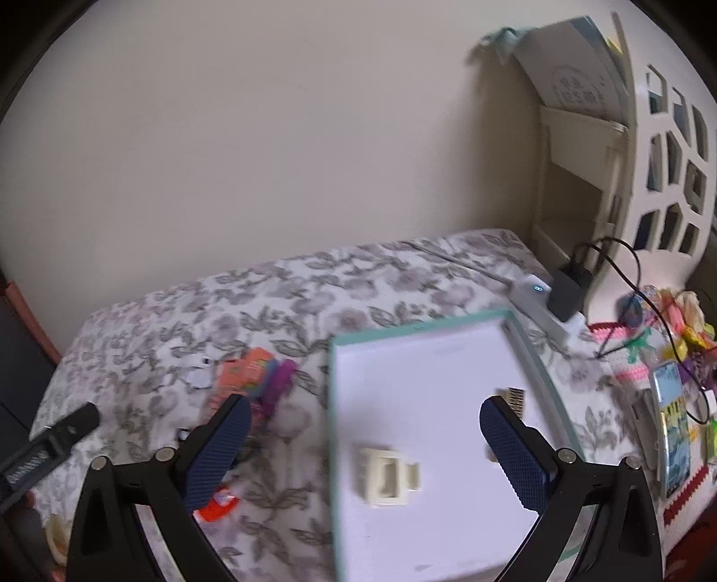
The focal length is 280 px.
[INFO] camera-to-teal-rimmed white tray at 529,354 distance: 27.8 cm
[INFO] camera depth of the black charger at 569,291: 25.8 cm
[INFO] nearest to cam (the surface at 339,248|the surface at 574,282): The surface at 574,282
[INFO] 3D dist the teal-rimmed white tray at 529,354 to the black charger at 569,291: 9.1 cm
